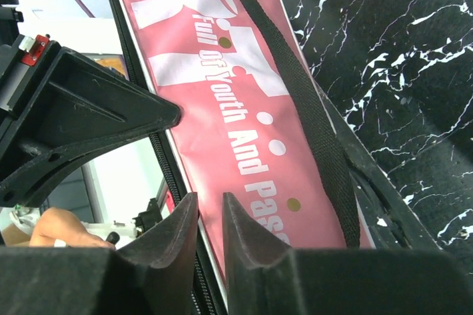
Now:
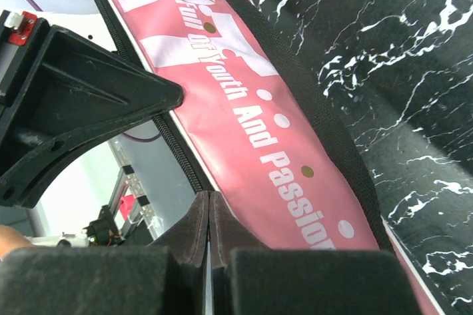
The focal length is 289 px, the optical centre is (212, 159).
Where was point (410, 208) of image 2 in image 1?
[464, 228]
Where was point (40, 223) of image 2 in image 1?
[99, 210]
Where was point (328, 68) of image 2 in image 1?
[373, 67]
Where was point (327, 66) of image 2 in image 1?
[371, 65]
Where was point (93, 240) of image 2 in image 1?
[141, 230]
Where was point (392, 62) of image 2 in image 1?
[447, 59]
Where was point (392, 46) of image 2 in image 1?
[448, 40]
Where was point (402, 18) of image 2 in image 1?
[463, 8]
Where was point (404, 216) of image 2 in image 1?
[457, 236]
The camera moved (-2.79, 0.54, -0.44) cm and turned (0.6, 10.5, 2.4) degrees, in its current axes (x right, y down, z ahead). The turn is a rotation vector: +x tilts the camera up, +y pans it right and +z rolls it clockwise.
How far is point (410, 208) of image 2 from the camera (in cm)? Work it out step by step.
In image 1: (464, 228)
Lens distortion: small
Corrected for the turn = (464, 228) rotated by (-0.6, -10.5, -2.4) degrees = (386, 214)
Parallax in x = 386 - 410 = -24 px
Pixels from centre = 386 - 212 = 174 px
Depth = (focal length · move right - pixels from centre · move ahead) / parallax = (289 · (-2.79) - 174 · (-0.44)) / (-24) = (-806.31 - (-76.56)) / (-24) = -729.75 / (-24) = 30.4 cm
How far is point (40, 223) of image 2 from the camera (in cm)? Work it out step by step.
In image 1: (99, 210)
Lens distortion: small
Corrected for the turn = (99, 210) rotated by (-0.6, -10.5, -2.4) degrees = (35, 225)
Parallax in x = 35 - 40 = -5 px, too small to triangulate
Estimated depth ≈ 208.4 cm
